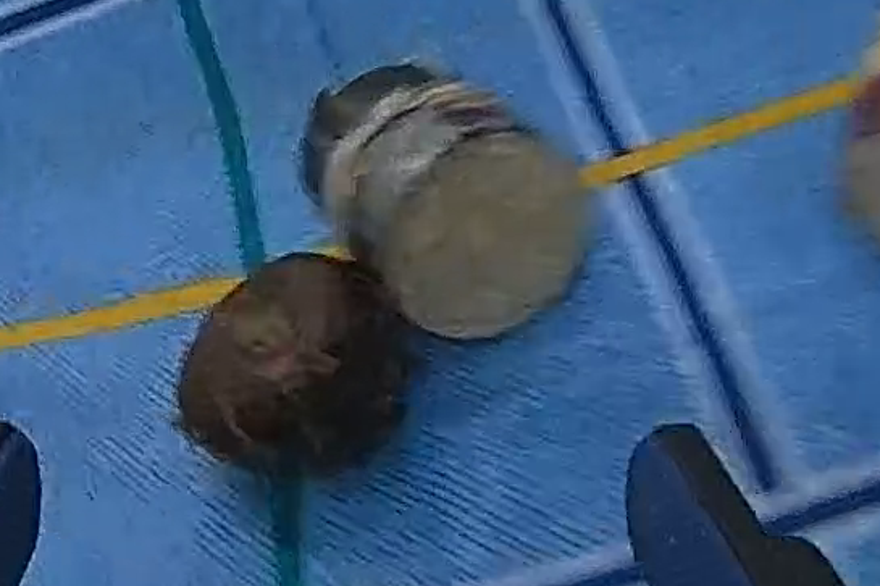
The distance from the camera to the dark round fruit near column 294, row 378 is 151 millimetres.
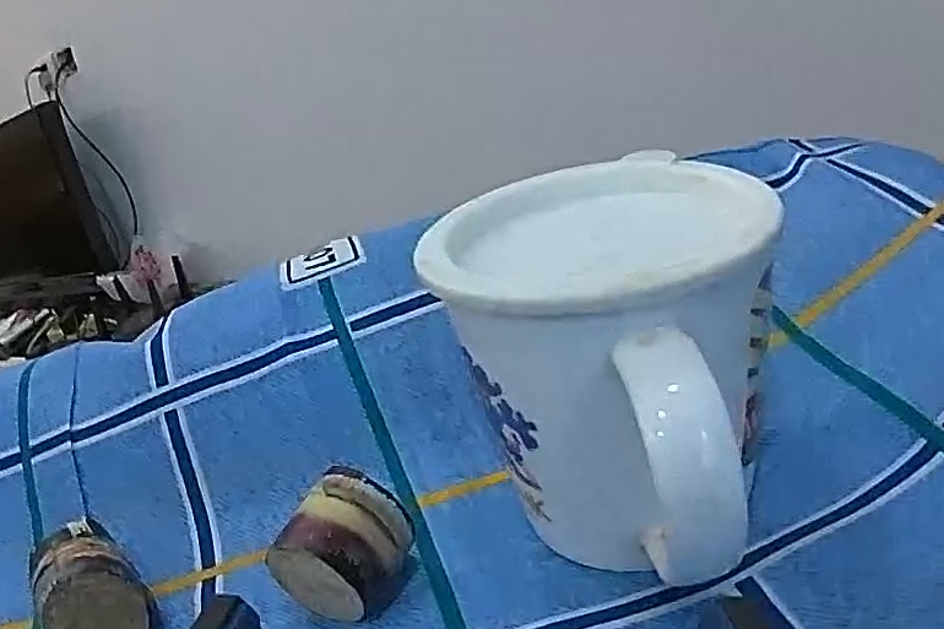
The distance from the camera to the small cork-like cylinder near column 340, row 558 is 207 millimetres.
